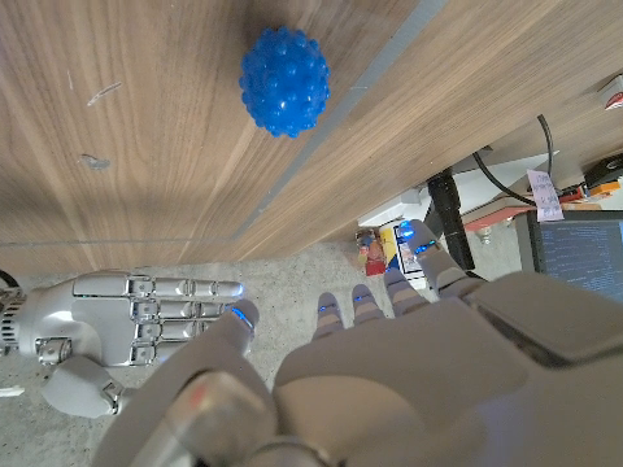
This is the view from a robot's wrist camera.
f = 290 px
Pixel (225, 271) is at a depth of 0.827 metres.
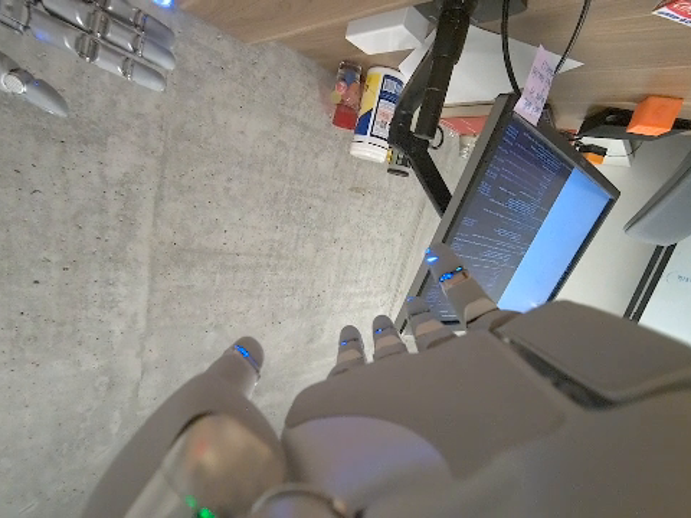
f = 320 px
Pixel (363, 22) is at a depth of 0.593 metres.
